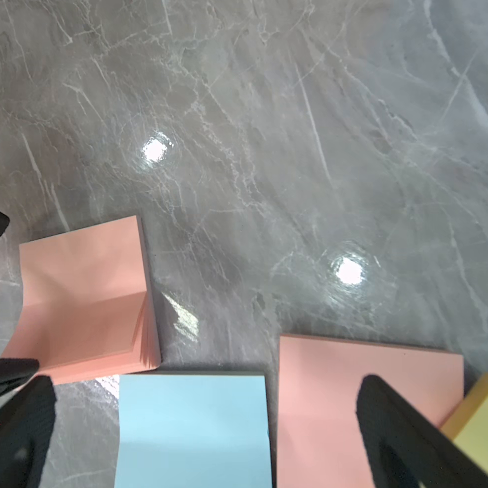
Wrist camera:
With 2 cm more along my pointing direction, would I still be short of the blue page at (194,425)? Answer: Yes
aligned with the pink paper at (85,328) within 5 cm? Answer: No
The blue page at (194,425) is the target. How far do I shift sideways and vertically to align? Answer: 0.7 cm left, then 7.8 cm down
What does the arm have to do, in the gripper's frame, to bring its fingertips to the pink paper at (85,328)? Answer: 6.2 cm left, then 4.1 cm down, then 6.2 cm forward
